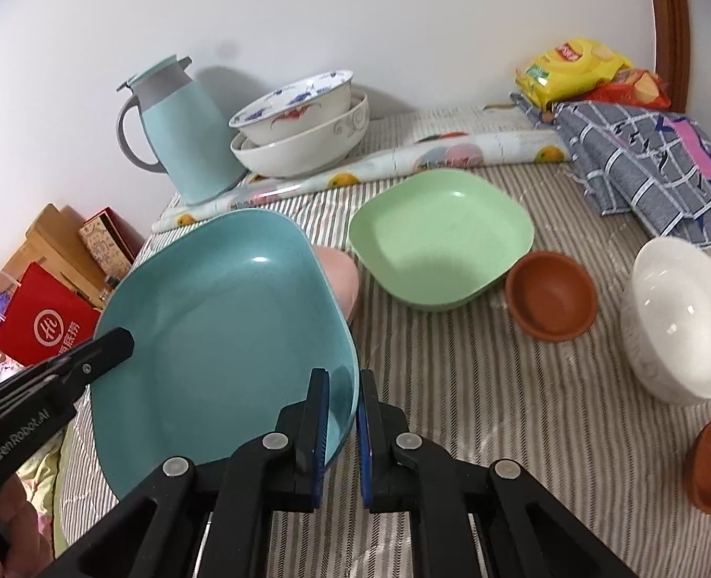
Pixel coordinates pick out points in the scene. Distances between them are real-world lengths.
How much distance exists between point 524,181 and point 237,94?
461 millimetres

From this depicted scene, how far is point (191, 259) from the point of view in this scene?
0.171 metres

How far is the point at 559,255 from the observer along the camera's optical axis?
0.205 meters

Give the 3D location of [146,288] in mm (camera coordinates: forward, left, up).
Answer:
(165, 127, 1)

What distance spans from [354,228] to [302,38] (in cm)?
34.9

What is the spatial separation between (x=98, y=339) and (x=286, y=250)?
0.383 ft

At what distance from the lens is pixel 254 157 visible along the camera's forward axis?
1.141ft

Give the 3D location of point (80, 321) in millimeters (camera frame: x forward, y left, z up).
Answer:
(567, 671, -74)

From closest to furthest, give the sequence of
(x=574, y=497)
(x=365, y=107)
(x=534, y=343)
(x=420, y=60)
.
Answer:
(x=574, y=497) < (x=534, y=343) < (x=365, y=107) < (x=420, y=60)

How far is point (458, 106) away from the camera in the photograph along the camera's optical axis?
0.438 meters

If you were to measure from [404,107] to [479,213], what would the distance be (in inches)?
11.30

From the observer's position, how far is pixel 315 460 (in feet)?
0.238

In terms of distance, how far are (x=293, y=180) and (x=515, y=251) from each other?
0.892 feet

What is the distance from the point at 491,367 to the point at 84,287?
1.028 m

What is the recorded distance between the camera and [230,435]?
135mm

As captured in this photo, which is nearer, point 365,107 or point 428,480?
point 428,480

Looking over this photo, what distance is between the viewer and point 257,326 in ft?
0.516

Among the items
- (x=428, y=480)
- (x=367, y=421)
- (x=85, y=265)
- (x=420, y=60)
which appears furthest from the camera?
(x=85, y=265)

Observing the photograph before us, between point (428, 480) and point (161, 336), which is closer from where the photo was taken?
point (428, 480)

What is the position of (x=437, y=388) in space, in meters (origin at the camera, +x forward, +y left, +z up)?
(0.209, -0.057, -0.068)

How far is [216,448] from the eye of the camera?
133 millimetres

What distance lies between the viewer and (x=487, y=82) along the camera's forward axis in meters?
0.407

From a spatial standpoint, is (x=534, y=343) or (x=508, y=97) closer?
(x=534, y=343)
